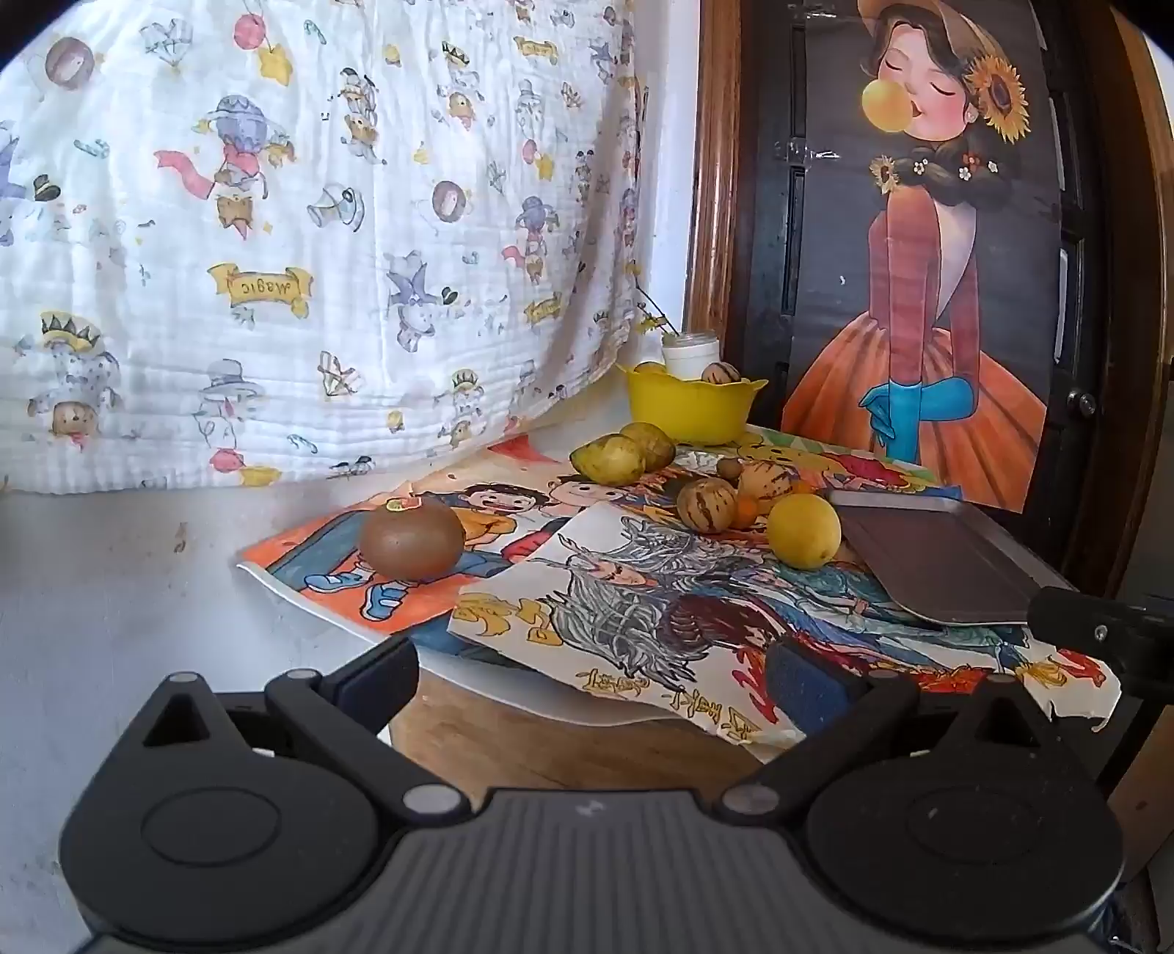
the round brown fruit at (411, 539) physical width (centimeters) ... 4.4
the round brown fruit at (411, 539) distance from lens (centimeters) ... 29.5
